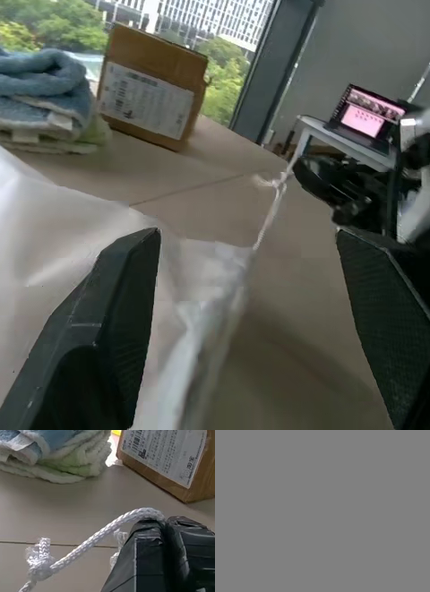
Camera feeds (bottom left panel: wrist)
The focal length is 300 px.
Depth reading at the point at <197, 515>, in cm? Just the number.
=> 34.6
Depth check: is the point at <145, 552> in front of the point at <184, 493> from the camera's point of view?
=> yes
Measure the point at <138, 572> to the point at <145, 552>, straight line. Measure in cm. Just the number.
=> 0.8
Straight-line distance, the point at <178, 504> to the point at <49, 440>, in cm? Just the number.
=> 16.9
